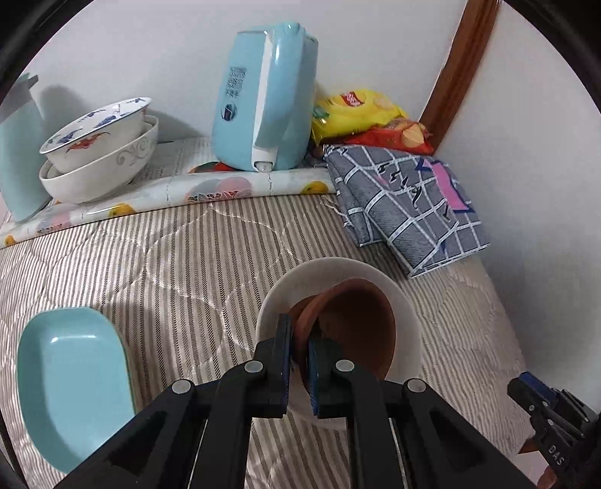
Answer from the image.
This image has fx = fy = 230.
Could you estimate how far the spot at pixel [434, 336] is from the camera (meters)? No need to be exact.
0.22 meters
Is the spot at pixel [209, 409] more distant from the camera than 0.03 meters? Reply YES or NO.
YES
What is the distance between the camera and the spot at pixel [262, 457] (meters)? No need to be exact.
0.12 meters
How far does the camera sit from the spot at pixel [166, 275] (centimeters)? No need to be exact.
20 centimeters
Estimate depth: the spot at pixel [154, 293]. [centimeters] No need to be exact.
18 centimeters
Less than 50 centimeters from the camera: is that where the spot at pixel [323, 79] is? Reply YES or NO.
YES
